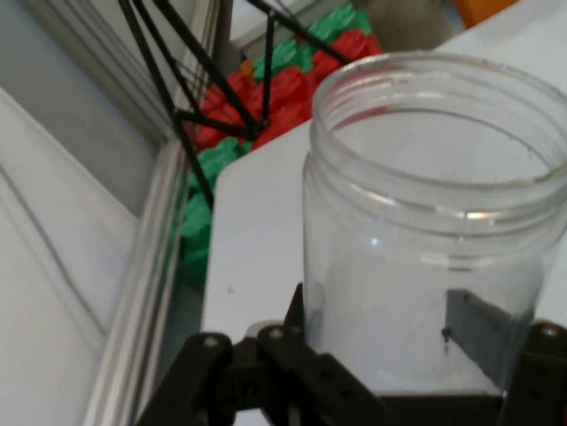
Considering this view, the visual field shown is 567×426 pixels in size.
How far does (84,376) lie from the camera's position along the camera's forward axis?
0.730 m

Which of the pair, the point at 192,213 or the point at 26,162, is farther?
the point at 192,213

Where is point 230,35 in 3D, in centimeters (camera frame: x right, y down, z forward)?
(-13.2, -44.9, 136.3)

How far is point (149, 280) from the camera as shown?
32.53 inches

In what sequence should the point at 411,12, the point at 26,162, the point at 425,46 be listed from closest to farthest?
the point at 26,162 → the point at 425,46 → the point at 411,12

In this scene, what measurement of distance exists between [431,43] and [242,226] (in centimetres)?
138.6

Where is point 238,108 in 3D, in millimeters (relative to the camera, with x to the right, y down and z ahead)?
(-83, -195, 999)

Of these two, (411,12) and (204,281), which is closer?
(204,281)

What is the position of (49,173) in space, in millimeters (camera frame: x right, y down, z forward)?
(-365, -62, 843)

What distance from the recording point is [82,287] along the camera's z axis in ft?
2.634

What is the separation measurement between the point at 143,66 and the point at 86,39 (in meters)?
0.156

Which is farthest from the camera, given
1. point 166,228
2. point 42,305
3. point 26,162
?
point 166,228

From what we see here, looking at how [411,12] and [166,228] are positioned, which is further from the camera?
[411,12]

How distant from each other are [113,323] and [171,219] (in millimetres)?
234

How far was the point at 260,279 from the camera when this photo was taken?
0.660 meters

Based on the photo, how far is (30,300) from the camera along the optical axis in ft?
2.334

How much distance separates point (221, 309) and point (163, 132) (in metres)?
0.631

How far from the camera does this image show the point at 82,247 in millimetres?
840

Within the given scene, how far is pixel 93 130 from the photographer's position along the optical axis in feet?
3.279

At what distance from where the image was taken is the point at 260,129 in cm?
102.0

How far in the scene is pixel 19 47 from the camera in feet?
2.966

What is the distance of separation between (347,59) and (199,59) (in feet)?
0.885

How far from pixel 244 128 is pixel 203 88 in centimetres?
38.7
